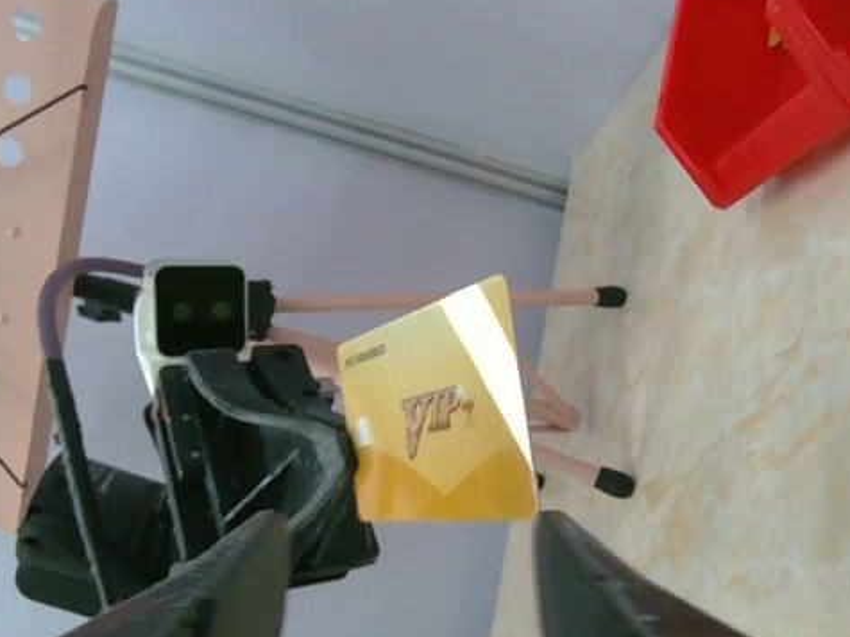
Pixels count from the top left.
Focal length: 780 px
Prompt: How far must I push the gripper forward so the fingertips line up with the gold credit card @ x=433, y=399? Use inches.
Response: Roughly 1.9 inches.

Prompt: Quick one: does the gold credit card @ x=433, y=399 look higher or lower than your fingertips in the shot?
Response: Higher.

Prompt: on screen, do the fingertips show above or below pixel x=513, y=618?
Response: Above.

